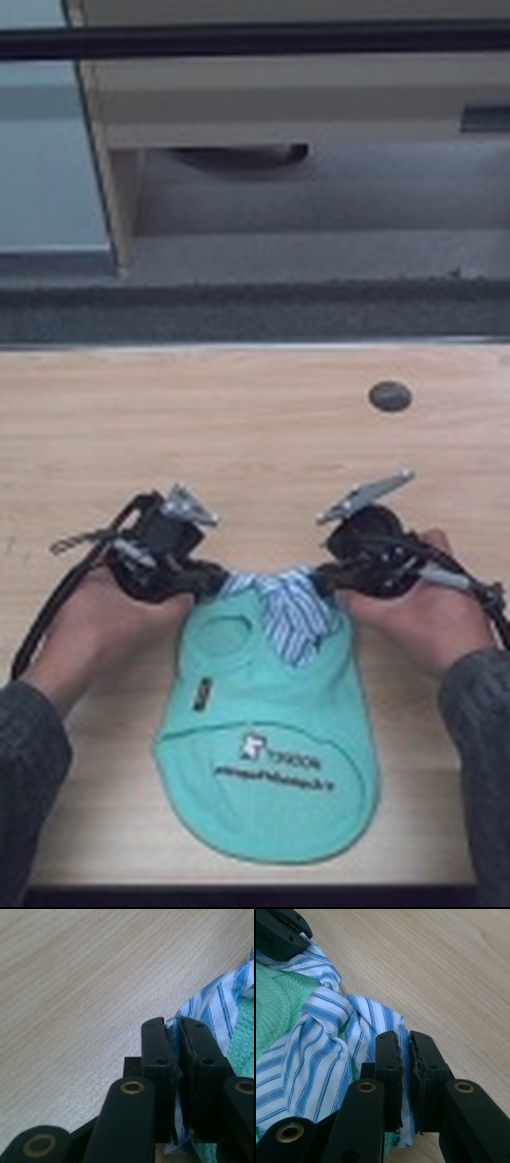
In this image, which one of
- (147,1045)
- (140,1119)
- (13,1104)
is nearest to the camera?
(140,1119)

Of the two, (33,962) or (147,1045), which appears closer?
(147,1045)

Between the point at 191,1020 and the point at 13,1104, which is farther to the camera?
the point at 13,1104

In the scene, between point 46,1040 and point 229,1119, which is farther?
point 46,1040

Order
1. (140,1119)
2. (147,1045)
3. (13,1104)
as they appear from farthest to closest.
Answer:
(13,1104)
(147,1045)
(140,1119)

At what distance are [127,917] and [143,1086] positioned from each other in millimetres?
103

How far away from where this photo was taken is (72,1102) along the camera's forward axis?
11.6 cm

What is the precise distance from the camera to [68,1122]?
0.373 feet

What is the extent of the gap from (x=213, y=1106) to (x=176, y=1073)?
1.7cm

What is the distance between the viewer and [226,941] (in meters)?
0.140

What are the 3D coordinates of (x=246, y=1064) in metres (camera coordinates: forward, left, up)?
(0.095, -0.040, -0.010)

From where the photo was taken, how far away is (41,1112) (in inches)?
4.53

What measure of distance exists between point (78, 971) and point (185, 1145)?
88 mm

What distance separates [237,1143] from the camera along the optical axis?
0.065 metres

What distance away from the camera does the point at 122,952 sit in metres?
0.137

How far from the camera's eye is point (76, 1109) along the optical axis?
4.54 inches

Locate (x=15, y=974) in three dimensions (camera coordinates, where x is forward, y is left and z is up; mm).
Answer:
(133, 51, 28)

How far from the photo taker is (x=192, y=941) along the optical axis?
5.49 inches

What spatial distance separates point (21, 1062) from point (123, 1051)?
4.2 centimetres

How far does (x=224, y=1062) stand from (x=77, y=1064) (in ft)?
0.218

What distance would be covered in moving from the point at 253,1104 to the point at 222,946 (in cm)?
9.9

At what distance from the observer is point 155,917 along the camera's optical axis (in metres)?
0.144

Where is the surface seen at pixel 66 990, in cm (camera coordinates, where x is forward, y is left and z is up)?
(13.1, 2.7, 2.1)
